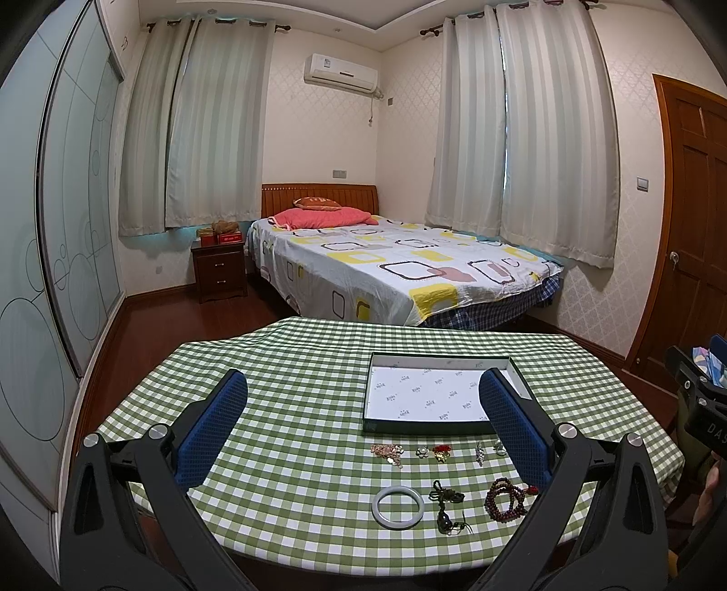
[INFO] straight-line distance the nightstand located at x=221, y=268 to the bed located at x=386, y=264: 1.58 m.
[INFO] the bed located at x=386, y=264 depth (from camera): 1.18 m.
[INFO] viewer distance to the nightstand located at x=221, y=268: 2.11 m.
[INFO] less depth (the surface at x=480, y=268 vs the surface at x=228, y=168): The surface at x=480, y=268.
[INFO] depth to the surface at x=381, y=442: 0.41 m.
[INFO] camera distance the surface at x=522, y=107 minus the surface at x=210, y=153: -0.49 m.
